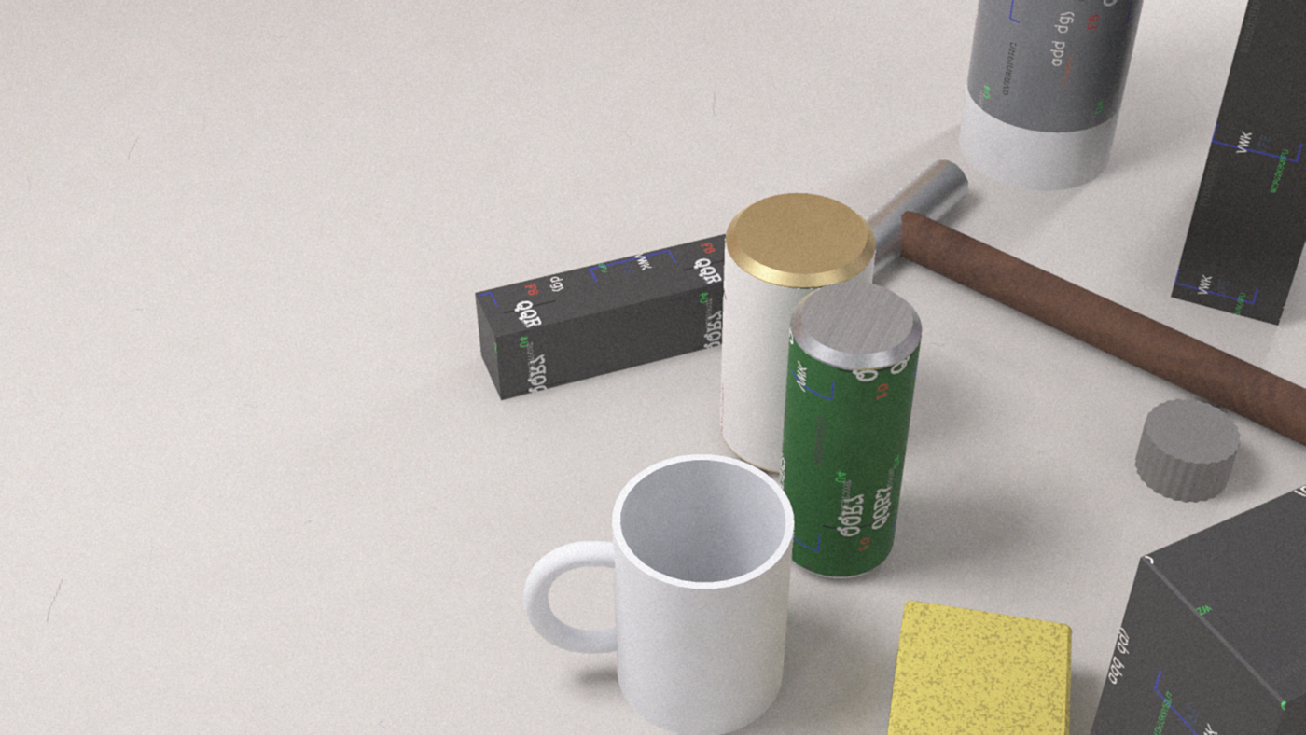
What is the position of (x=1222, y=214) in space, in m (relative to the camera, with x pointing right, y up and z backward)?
(0.287, 0.077, -0.854)

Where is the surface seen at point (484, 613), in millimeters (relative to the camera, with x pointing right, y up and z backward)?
(-74, -108, -744)

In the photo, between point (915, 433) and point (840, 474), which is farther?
point (915, 433)

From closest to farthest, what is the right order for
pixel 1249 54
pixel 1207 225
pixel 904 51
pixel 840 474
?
pixel 840 474
pixel 1249 54
pixel 1207 225
pixel 904 51

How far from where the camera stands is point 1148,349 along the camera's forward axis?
0.840m

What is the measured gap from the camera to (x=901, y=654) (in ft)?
2.247

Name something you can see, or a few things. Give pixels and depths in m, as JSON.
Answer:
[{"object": "can", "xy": [847, 424], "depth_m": 0.688}, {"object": "cap", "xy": [1187, 450], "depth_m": 0.779}]

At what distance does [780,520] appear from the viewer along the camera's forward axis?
0.672m

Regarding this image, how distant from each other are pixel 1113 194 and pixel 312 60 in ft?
1.642

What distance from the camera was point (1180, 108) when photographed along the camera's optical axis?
3.382 ft

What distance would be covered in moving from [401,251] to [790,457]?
12.02 inches

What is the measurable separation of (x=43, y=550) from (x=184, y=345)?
145 millimetres

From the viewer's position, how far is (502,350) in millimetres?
821

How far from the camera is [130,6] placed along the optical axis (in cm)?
112.6

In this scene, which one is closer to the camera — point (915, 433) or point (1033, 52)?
point (915, 433)

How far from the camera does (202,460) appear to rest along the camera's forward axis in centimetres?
81.4

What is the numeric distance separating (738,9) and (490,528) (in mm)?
477

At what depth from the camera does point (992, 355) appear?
0.866m
